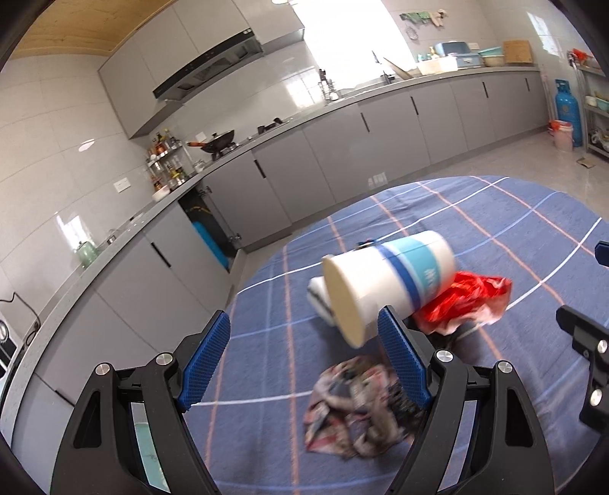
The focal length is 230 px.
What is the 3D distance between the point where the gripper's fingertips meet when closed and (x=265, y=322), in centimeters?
16.5

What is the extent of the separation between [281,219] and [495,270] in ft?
5.46

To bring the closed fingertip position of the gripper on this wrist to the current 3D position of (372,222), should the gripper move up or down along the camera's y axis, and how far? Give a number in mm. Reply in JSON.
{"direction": "up", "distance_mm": 78}

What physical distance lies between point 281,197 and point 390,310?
1.65m

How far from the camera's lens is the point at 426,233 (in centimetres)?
15.5

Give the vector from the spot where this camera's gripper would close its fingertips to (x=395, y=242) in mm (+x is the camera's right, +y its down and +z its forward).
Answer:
(64, -40, 22)

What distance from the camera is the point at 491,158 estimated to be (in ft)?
4.48

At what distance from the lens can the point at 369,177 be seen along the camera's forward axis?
5.337 feet

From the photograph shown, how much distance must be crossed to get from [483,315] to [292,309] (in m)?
0.21

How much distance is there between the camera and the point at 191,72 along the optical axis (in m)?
1.22

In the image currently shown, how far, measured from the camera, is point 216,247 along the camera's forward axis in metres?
1.64

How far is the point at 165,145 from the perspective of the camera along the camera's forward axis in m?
1.75

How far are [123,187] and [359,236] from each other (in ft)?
6.15

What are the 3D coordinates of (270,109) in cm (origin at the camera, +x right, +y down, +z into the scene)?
(-27.2, -124.4, 180.0)

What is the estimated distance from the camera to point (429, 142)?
4.833ft

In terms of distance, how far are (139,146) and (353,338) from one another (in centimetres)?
240.3

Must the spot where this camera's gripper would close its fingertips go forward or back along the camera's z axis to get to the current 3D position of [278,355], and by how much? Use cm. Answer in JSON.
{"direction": "forward", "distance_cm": 10.2}

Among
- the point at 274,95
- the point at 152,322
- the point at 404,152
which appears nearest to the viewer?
the point at 152,322

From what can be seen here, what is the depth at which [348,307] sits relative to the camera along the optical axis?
139mm

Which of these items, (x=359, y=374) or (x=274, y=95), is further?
(x=274, y=95)

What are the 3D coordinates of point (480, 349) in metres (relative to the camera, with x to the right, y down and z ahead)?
(0.146, 0.081, 0.138)

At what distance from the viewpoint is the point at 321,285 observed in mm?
230

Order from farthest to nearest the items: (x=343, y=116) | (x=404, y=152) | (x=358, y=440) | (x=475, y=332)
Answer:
(x=404, y=152) > (x=343, y=116) > (x=475, y=332) > (x=358, y=440)

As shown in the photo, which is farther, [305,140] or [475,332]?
[305,140]

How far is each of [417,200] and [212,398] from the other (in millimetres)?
395

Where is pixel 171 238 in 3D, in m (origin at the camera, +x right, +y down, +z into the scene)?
(-0.664, -0.062, 1.068)

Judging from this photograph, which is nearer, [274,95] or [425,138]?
[425,138]
